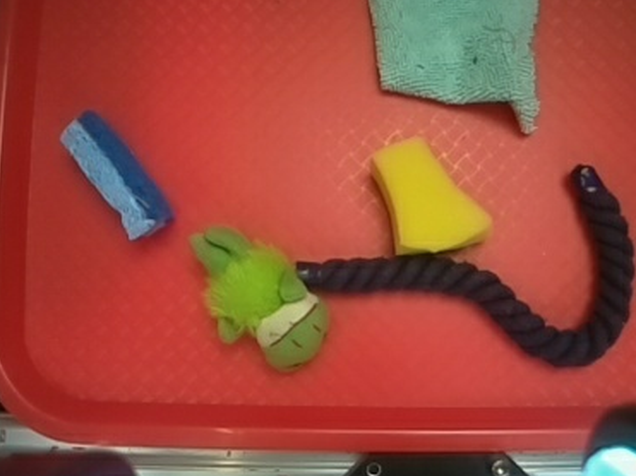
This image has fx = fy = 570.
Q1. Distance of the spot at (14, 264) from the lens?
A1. 28.6 centimeters

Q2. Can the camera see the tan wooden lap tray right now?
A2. no

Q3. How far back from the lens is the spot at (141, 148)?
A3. 29.1 centimeters

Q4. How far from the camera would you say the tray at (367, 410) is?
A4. 26.1 centimeters

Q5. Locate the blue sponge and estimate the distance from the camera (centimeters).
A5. (117, 173), 26.2 centimeters

